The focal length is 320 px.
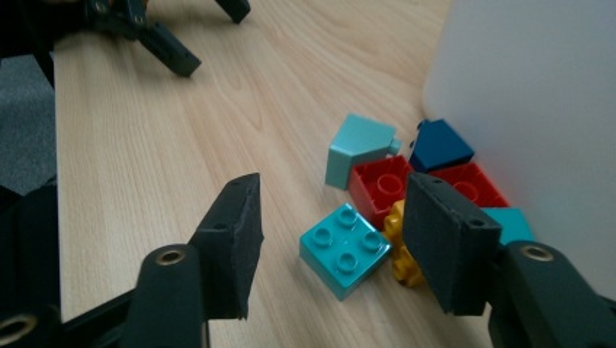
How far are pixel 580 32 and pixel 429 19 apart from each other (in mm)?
244

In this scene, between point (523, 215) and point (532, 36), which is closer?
point (532, 36)

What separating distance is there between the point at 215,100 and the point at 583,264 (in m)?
0.23

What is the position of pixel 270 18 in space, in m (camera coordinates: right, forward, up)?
(-0.037, 0.317, 0.157)

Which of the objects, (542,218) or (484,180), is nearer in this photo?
(542,218)

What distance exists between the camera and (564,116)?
12.3 centimetres

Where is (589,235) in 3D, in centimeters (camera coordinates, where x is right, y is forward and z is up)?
(11.4, 12.7, -2.5)

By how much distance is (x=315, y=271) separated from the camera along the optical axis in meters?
0.15

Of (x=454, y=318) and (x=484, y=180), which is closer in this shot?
(x=454, y=318)

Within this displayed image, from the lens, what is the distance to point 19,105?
1085 millimetres

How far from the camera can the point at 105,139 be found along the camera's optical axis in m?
0.21

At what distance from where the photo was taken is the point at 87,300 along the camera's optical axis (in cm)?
14.5

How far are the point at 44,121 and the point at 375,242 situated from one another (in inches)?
50.82

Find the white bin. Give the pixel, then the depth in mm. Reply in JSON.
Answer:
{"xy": [531, 109], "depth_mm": 137}

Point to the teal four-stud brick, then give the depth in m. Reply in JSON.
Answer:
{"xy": [346, 248], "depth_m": 0.145}

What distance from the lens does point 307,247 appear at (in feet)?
0.48

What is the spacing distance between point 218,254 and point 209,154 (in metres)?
0.14

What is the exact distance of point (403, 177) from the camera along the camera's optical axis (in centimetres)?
17.4

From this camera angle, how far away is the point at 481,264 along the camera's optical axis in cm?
7.1
